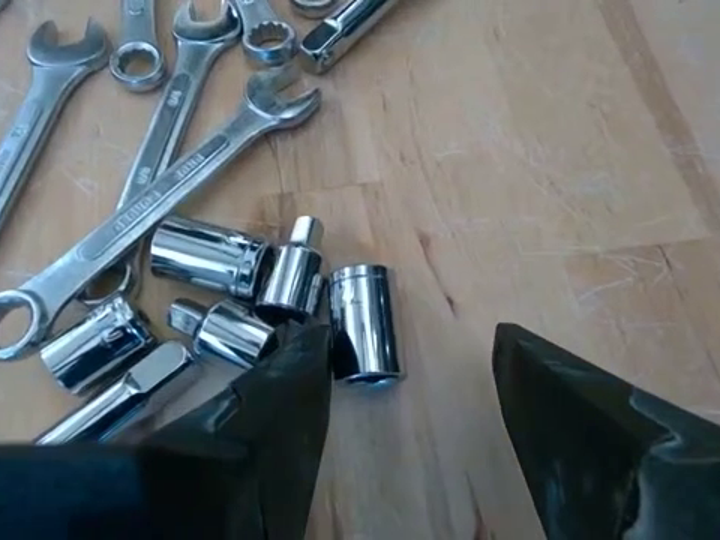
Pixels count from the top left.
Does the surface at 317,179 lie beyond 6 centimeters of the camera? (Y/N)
Y
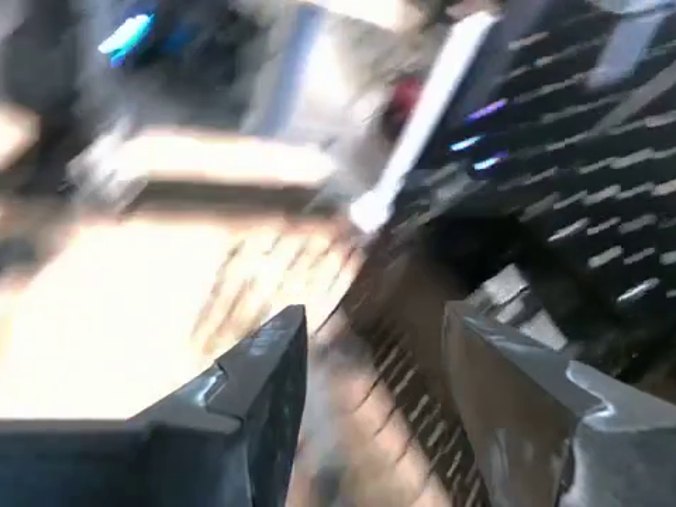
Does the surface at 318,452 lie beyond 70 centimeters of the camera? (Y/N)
N
